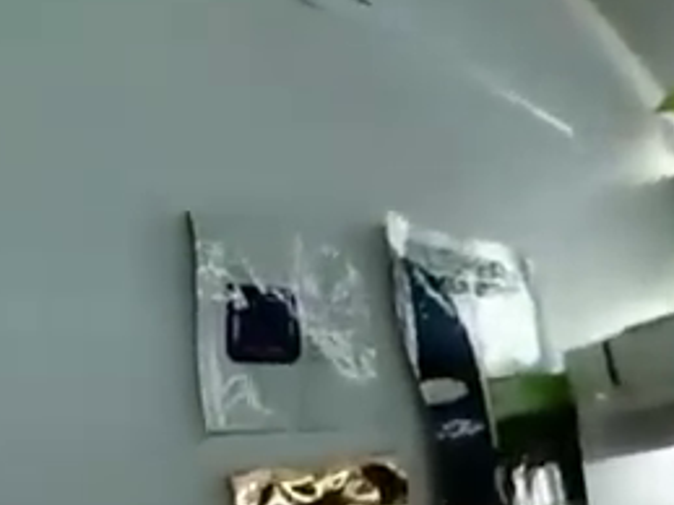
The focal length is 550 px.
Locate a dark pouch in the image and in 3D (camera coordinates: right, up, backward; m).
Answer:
(485, 443), at (0.056, -0.069, -0.191)

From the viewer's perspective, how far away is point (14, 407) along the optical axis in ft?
0.333

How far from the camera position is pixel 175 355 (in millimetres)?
133

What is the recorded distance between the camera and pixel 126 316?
129mm

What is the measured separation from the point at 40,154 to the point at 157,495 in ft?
0.301

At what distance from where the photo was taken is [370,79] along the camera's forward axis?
0.247 meters

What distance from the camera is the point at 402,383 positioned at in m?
0.181

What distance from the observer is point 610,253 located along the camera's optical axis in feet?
1.291

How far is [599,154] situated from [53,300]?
0.498m

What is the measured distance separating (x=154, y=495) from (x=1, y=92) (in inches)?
4.50

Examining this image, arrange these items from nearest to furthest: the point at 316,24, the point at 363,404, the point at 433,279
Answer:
the point at 363,404 < the point at 433,279 < the point at 316,24

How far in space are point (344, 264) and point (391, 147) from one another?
0.072m

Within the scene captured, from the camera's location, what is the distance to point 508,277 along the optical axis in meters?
0.251

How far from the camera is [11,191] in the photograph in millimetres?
120

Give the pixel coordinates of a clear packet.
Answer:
(282, 321)

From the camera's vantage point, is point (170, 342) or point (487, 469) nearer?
point (170, 342)

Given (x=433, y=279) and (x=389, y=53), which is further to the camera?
(x=389, y=53)

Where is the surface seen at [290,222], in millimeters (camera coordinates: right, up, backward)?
(-15, 10, -177)

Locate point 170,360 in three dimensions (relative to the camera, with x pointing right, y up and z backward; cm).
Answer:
(-4.2, -2.6, -13.2)
